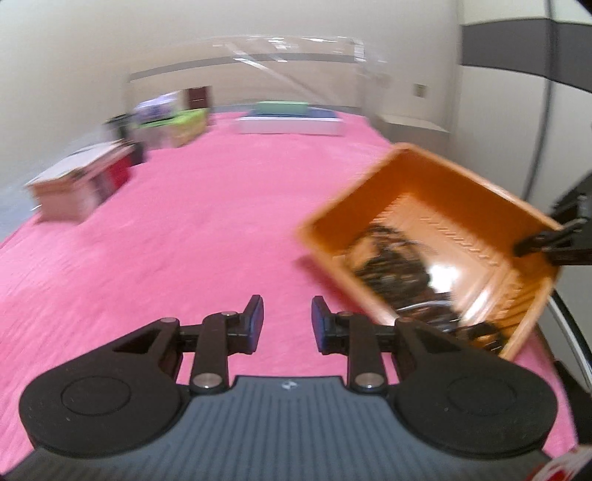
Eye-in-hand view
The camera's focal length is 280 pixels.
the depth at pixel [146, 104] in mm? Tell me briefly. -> Maybe 744 mm.
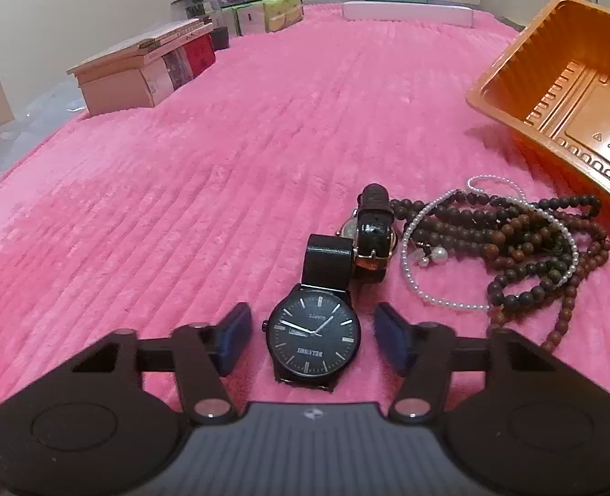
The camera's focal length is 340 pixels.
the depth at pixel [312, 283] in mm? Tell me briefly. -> Maybe 150 mm.
